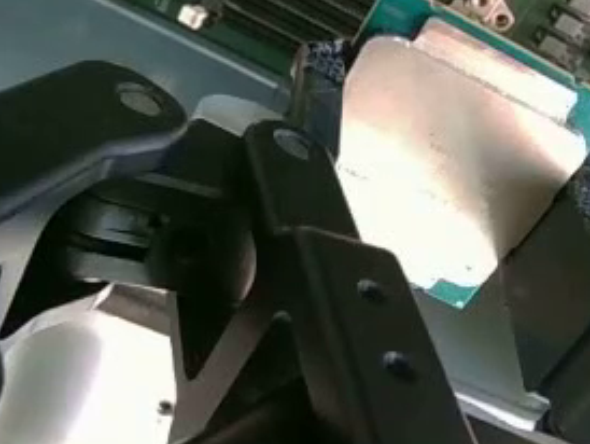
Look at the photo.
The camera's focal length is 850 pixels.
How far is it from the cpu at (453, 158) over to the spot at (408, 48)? roughly 2.2 cm
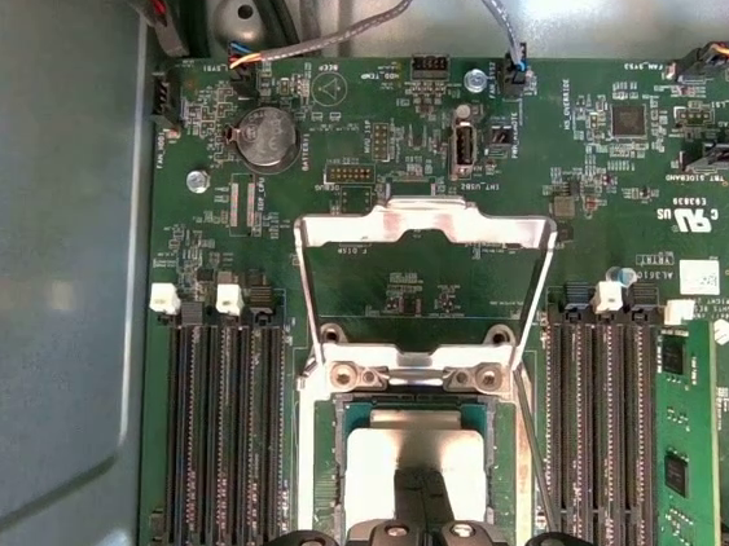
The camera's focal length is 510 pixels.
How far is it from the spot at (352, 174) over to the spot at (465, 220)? roughly 6.7 cm
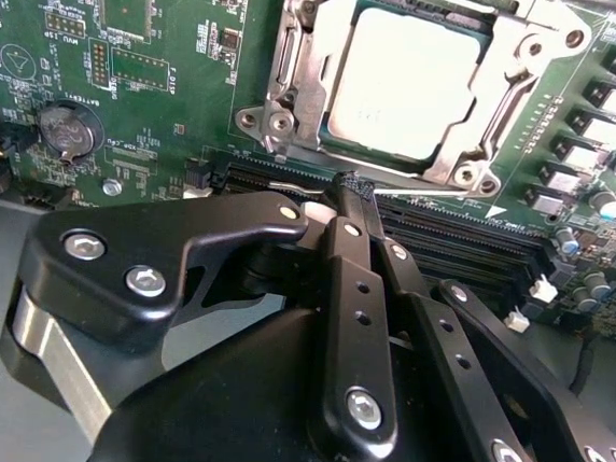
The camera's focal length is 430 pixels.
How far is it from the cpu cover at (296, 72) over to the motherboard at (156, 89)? roughly 5.3 cm
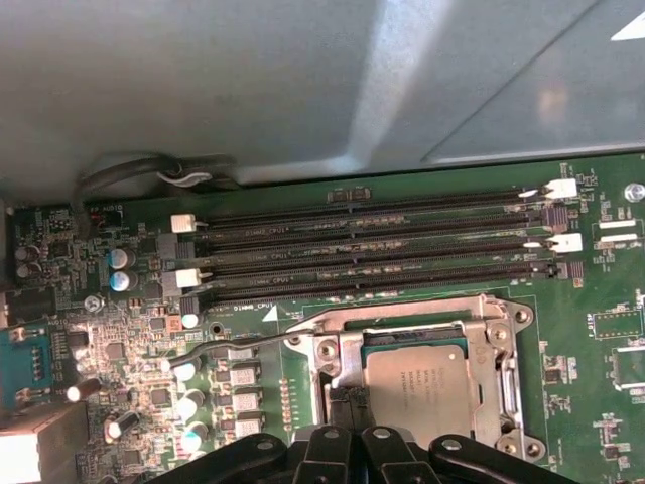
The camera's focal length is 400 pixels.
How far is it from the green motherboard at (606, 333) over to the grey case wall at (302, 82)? roughly 16.3 cm
